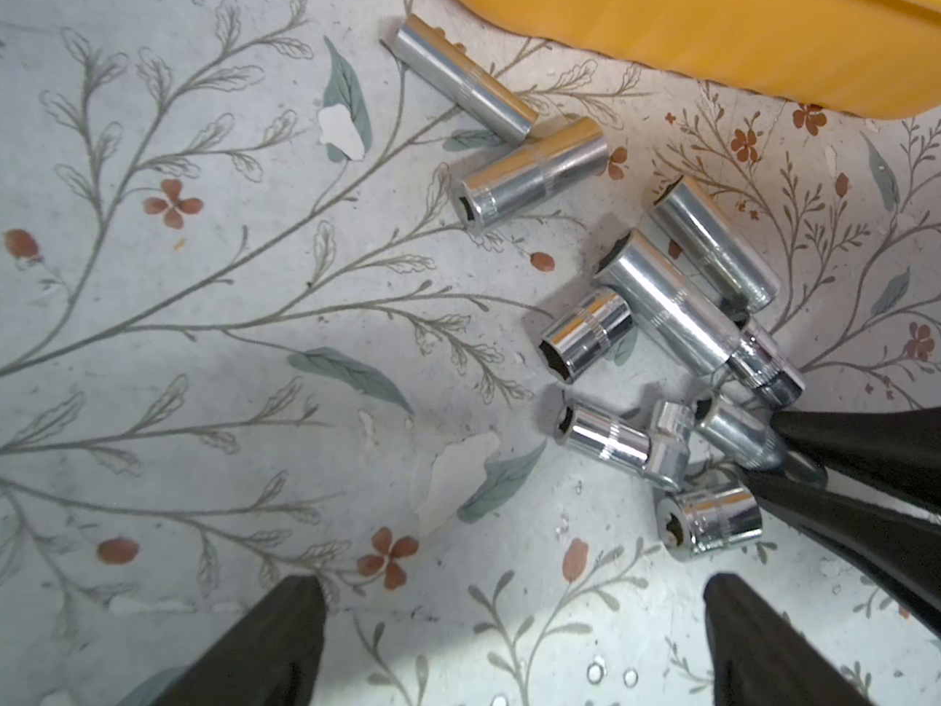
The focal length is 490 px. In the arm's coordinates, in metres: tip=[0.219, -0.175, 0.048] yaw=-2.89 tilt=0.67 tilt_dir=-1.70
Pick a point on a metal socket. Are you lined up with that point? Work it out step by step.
Metal socket: pixel (423, 49)
Where the gripper would land if lowered vertically: (480, 539)
Error right in the image ≈ -0.019 m
Error up in the image ≈ 0.131 m
Image right, in the arm's axes = (cos(yaw), sin(yaw)) = (cos(-2.89), sin(-2.89)) = (-0.969, -0.249)
Image up, in the arm's axes = (-sin(yaw), cos(yaw)) = (0.249, -0.969)
Move = error right · image right + error up · image up = -0.019 · (-0.969, -0.249) + 0.131 · (0.249, -0.969) = (0.051, -0.122) m
Target = tip + move = (0.219, -0.175) + (0.051, -0.122) = (0.270, -0.297) m
Distance to move = √(0.051² + (-0.122)²) = 0.132 m
Lined up (within 0.02 m)? 0.132 ≥ 0.02, so no
